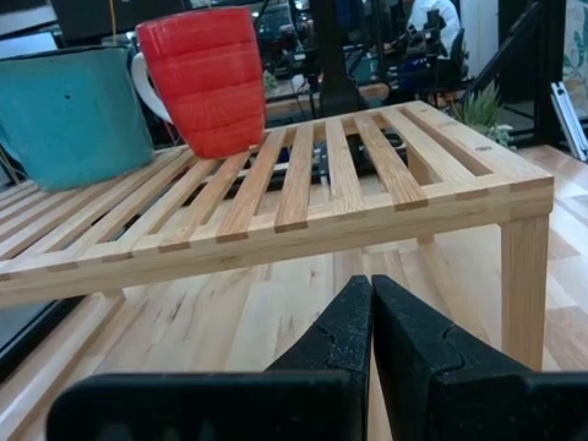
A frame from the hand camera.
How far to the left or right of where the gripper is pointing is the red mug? 11.4 centimetres to the left
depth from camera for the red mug 30.6 centimetres
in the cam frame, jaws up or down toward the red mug up
